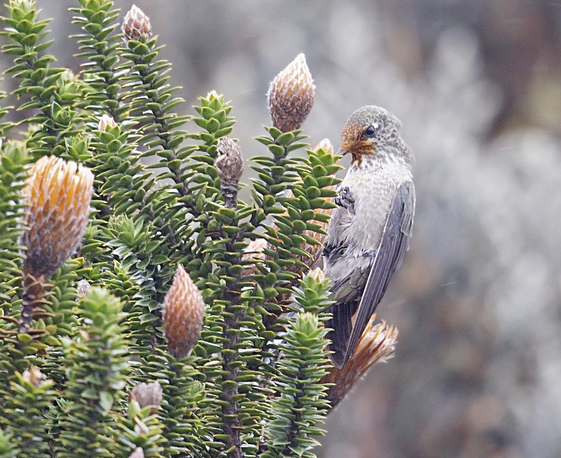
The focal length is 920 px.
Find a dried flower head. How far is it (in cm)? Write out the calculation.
Position in the image: (55, 213)
Opposite edges: (40, 275), (65, 160)
Size in the image = √((65 - 40)² + (275 - 160)²) = 118 px
True size ≈ 4.3 cm
Depth = focal length · true size / size in the image = 920 · 4.3 / 118 = 33.5 cm
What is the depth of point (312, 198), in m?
0.375
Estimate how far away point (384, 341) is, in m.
0.430
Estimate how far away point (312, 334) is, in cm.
35.3
